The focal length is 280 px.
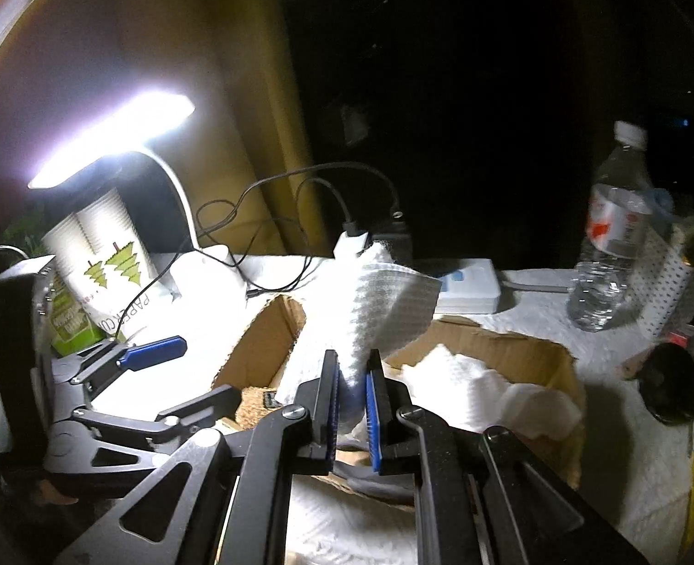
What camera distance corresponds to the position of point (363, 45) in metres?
0.345

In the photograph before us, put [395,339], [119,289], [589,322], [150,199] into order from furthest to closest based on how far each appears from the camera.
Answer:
1. [150,199]
2. [119,289]
3. [589,322]
4. [395,339]

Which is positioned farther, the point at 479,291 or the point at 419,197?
the point at 419,197

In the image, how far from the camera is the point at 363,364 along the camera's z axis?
102 mm

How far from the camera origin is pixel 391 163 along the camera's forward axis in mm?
470

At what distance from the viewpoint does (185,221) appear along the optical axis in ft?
1.617

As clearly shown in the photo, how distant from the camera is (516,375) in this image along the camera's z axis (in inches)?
7.57

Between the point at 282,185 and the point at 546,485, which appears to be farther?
the point at 282,185

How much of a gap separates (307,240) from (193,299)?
0.271m

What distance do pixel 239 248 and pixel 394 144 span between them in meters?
0.341

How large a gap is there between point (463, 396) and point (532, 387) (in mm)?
55

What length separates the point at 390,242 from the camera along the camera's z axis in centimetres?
27.6

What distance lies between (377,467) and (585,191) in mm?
564

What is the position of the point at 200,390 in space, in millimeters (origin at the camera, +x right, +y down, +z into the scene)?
(-160, 117, 262)

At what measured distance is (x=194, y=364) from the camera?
0.292 meters

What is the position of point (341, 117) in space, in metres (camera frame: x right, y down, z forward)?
(-0.010, -0.284, 0.431)

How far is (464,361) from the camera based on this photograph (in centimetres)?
20.0

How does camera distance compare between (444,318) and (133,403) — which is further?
(133,403)

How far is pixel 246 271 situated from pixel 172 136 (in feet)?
0.866

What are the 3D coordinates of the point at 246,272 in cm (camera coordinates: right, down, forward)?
(-15.4, -1.5, 41.3)

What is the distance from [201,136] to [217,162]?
0.184 ft

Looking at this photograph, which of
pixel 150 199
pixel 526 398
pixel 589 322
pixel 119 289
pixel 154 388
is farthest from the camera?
pixel 150 199

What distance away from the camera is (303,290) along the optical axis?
14.60 inches
